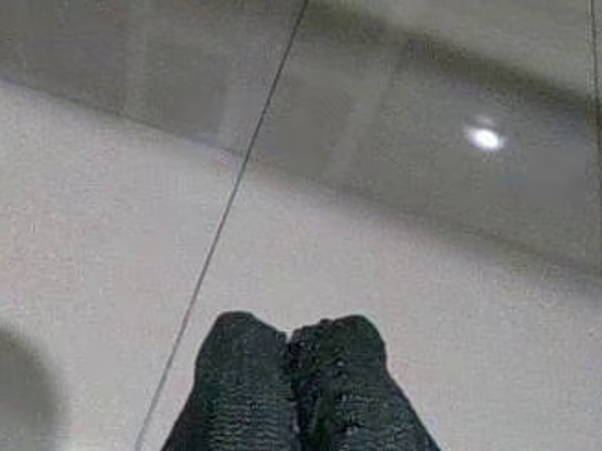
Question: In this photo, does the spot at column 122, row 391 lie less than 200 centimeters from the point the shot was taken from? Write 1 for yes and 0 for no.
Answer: 1

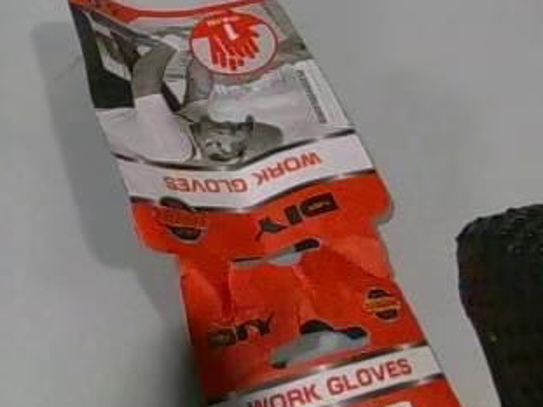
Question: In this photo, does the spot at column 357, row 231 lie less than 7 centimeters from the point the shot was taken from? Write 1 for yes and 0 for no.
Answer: 0

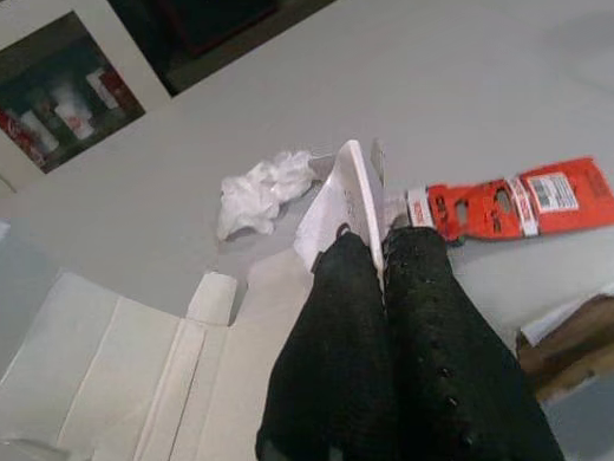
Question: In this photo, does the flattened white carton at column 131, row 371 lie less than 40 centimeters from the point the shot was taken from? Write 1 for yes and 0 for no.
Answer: 1

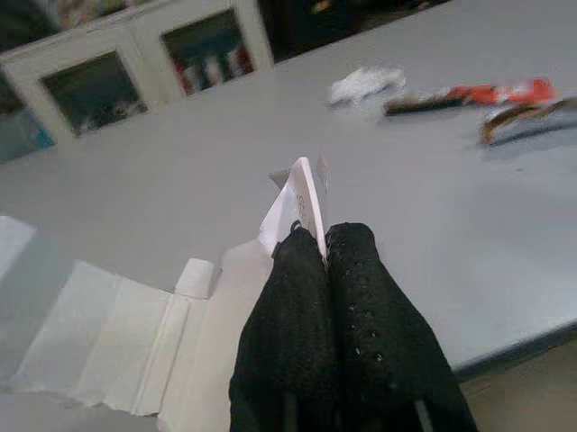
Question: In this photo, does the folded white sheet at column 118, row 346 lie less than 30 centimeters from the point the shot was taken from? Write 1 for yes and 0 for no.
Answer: 1

